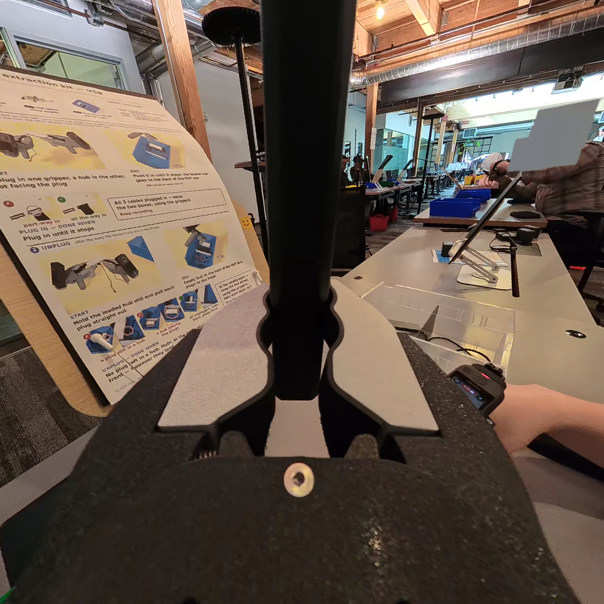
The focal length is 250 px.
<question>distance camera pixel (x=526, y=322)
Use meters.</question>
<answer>The camera is 0.655 meters from pixel (x=526, y=322).</answer>
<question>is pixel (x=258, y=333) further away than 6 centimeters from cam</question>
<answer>yes</answer>
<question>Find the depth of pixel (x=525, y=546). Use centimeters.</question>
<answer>Estimated at 4.5 centimeters.</answer>
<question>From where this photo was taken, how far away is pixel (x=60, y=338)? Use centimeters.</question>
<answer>Roughly 26.9 centimeters from the viewpoint.</answer>
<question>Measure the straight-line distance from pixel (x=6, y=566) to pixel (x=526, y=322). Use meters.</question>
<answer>About 1.009 meters.</answer>
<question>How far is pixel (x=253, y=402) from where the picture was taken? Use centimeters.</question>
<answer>The camera is 6.8 centimeters from pixel (x=253, y=402).</answer>
